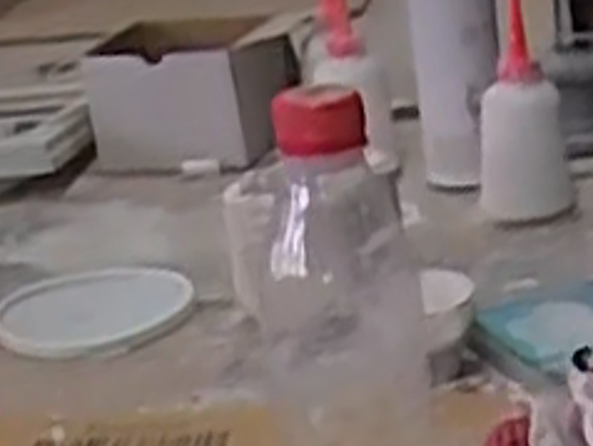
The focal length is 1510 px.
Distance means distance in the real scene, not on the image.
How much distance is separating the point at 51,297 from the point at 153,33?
0.346 metres

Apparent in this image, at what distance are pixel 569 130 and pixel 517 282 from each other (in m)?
0.179

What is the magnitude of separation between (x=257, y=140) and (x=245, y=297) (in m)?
0.325

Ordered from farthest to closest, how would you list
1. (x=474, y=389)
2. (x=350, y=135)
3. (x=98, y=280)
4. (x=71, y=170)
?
(x=71, y=170), (x=98, y=280), (x=474, y=389), (x=350, y=135)

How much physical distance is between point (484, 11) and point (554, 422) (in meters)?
0.833

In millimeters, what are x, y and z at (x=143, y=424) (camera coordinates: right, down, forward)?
(-79, 105, 794)

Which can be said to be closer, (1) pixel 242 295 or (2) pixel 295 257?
(2) pixel 295 257

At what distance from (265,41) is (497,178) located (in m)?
0.268

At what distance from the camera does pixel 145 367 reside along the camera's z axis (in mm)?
903

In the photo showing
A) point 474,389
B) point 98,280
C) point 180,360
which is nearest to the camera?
point 474,389

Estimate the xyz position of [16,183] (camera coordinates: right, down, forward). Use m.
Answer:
(-0.217, -0.031, 1.211)

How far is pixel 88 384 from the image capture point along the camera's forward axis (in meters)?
0.882

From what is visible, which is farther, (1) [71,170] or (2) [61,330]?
(1) [71,170]

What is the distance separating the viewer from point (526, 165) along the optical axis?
1051mm

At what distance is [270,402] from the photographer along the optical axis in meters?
0.797

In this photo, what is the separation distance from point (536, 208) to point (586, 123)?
9.3 centimetres

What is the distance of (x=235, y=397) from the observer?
826mm

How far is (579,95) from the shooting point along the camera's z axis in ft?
3.650

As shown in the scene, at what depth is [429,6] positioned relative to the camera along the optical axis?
109.1 centimetres

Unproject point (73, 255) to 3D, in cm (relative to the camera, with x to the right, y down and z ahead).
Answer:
(-15.4, 2.3, 107.7)

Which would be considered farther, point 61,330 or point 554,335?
point 61,330

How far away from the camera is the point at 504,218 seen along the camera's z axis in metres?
1.044

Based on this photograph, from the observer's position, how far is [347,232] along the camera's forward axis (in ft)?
1.797
